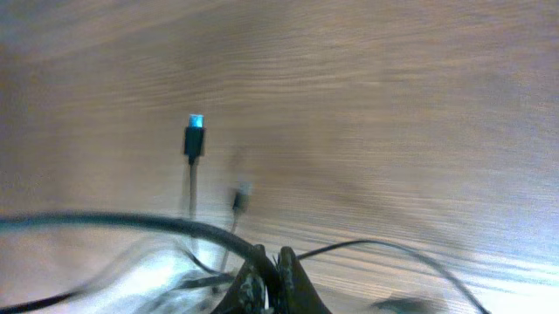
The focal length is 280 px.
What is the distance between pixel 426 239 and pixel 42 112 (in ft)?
2.040

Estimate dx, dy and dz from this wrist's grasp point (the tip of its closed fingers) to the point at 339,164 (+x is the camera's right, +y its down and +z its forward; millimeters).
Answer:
(59, -27, 174)

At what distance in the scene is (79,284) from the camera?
49.6 centimetres

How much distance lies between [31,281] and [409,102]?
0.762 metres

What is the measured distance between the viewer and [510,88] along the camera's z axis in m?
0.206

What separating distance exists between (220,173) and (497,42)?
0.281m

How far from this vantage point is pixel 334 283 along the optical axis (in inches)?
11.07

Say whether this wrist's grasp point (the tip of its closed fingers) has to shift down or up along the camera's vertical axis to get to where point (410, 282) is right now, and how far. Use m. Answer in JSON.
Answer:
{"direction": "down", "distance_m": 0.077}

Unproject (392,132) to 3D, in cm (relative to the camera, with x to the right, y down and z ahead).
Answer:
(10.0, -2.1, 24.5)

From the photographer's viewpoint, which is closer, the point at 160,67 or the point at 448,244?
the point at 448,244

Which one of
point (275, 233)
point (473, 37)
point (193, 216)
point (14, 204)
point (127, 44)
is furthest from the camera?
point (14, 204)

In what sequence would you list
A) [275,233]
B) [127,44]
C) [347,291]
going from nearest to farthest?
[347,291], [275,233], [127,44]

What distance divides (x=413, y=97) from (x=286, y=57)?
0.409 feet

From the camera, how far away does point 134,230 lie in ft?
1.354

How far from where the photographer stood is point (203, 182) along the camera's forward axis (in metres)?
0.345

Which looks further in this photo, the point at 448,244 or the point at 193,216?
the point at 193,216

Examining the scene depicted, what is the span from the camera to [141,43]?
0.372 meters

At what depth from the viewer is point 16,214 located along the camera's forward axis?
0.580m

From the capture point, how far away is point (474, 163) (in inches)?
8.66

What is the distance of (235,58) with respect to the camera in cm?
30.9

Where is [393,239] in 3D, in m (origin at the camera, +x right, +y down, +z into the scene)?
(0.104, 0.074, 0.252)

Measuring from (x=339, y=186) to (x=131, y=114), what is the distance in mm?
303

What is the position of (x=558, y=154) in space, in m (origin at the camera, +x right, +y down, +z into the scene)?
(0.198, -0.001, 0.198)

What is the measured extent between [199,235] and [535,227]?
327mm

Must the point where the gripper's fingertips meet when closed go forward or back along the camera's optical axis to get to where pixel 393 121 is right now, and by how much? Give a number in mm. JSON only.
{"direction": "forward", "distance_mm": 149}

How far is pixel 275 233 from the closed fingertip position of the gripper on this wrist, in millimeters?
217

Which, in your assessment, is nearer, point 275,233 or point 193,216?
point 275,233
